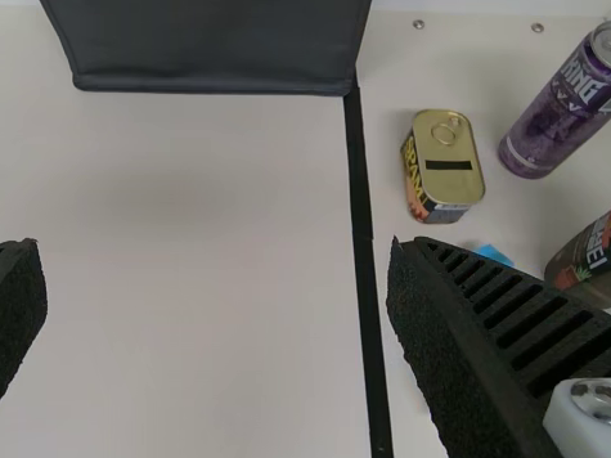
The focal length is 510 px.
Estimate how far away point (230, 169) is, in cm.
50.4
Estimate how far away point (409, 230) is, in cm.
48.0
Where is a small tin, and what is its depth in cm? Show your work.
Position in the image: (445, 179)
Opposite edges: (435, 110), (449, 222)
Size in pixels = √((449 - 435)² + (222 - 110)²) = 113 px
Real size ≈ 10.9 cm
Depth = focal length × real size / size in pixels = 510 × 10.9 / 113 = 49.2 cm
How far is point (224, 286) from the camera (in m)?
0.45
